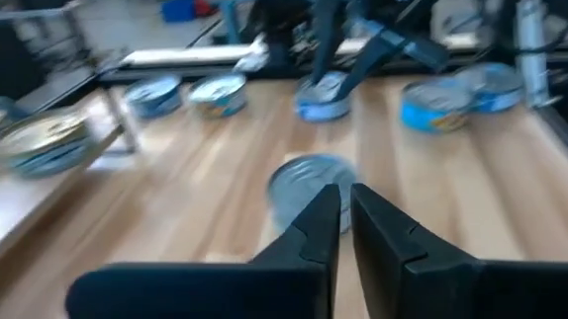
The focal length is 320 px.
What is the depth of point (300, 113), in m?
0.45
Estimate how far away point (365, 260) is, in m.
0.09
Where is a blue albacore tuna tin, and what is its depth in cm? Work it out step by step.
Pixel: (152, 96)
Opposite edges: (129, 103), (178, 92)
Apparent span = √((178 − 129)² + (103 − 92)²) = 50 px
Physical span ≈ 7.3 cm
Depth = focal length × physical span ÷ apparent span = 320 × 7.3 ÷ 50 = 46.7 cm
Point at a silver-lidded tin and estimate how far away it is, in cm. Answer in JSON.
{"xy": [318, 110], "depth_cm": 43.2}
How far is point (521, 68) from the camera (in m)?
0.45
